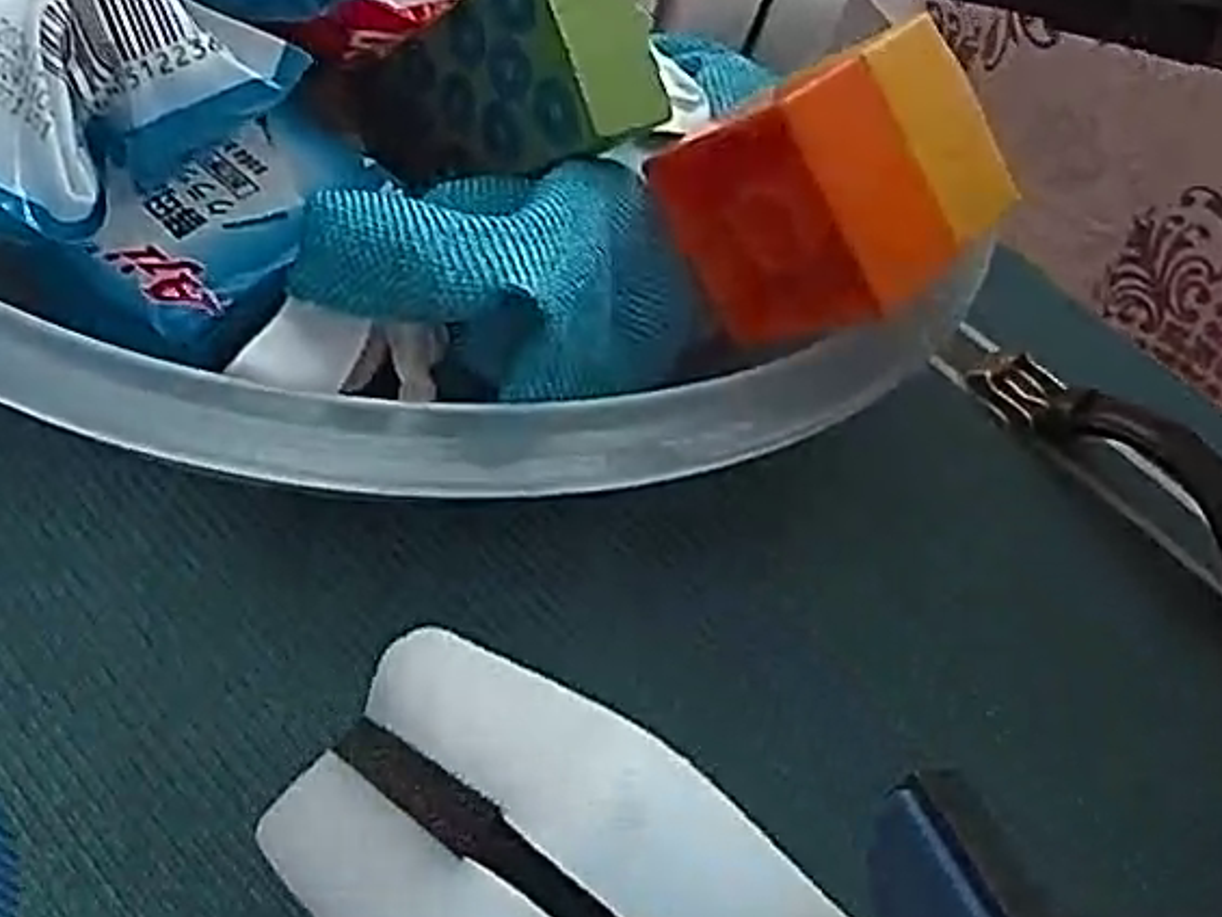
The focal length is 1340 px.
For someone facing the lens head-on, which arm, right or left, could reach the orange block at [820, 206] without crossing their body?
left
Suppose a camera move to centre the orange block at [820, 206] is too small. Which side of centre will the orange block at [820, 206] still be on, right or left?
right
